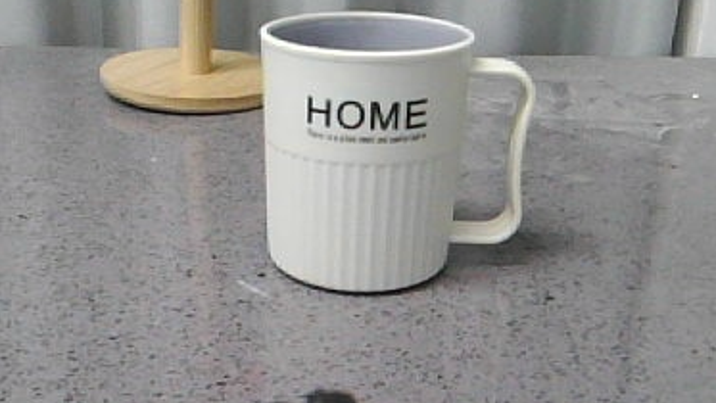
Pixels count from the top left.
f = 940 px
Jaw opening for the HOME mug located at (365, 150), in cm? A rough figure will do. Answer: Approximately 10 cm.
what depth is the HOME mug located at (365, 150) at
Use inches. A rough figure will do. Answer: 13 in, roughly.
